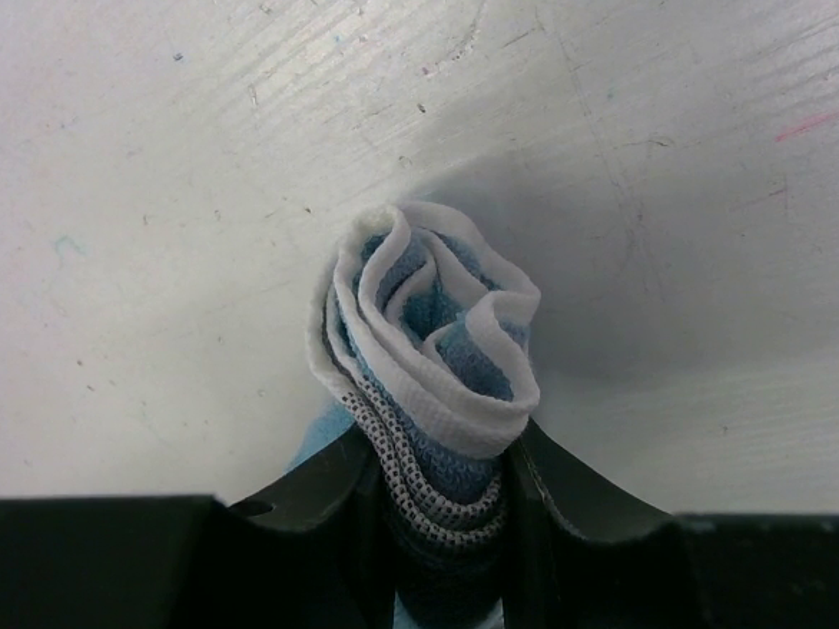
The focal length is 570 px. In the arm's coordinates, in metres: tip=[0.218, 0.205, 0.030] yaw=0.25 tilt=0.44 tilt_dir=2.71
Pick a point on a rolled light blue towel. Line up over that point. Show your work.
Rolled light blue towel: at (431, 335)
Going straight down, the gripper lands at: (476, 355)
Offset right in the picture ~ 0.002 m
Offset up in the picture ~ 0.032 m
Picture right, in the arm's axes = (cos(yaw), sin(yaw)) = (cos(0.25), sin(0.25)) = (0.969, 0.247)
Picture up, in the arm's axes = (-sin(yaw), cos(yaw)) = (-0.247, 0.969)
Move = offset right * picture right + offset up * picture up = 0.002 * (0.969, 0.247) + 0.032 * (-0.247, 0.969) = (-0.006, 0.032) m
Goal = tip + move = (0.218, 0.205) + (-0.006, 0.032) = (0.212, 0.237) m
Length of the move = sqrt((-0.006)**2 + 0.032**2) = 0.033 m
Lined up to begin with (within 0.02 m)? 0.033 >= 0.02, so no
